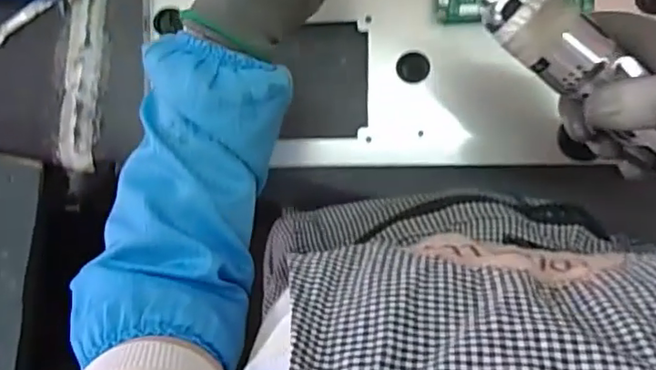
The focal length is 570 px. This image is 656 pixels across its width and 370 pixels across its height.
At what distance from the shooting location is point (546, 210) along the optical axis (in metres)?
0.460

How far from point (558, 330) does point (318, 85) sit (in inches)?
14.35

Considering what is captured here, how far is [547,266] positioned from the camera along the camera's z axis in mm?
322

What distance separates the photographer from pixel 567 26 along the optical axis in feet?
1.097

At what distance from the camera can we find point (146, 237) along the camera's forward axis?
0.362 metres

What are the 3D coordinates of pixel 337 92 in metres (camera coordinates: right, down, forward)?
(0.006, -0.089, 0.551)

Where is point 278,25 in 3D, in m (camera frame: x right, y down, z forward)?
(-0.036, -0.113, 0.401)

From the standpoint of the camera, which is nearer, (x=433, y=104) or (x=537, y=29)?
(x=537, y=29)

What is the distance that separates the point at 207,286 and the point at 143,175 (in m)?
0.085

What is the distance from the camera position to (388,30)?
0.535 meters

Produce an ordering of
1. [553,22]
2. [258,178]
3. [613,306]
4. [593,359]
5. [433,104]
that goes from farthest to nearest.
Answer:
[433,104], [258,178], [553,22], [613,306], [593,359]

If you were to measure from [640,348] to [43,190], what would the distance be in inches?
21.88

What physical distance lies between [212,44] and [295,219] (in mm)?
195

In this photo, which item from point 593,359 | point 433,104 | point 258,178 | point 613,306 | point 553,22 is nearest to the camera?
point 593,359

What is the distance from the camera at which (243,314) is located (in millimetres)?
392

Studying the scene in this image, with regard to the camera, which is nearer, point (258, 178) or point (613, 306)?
point (613, 306)

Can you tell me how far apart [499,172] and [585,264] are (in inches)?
9.95

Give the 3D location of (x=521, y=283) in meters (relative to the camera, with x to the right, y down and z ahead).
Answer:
(0.090, 0.046, 0.282)

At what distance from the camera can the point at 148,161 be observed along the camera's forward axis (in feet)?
1.232

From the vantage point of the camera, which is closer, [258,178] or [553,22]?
[553,22]

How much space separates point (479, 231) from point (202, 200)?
199 mm

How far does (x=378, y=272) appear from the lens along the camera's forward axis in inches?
11.49

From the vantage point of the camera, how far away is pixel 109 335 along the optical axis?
330 mm
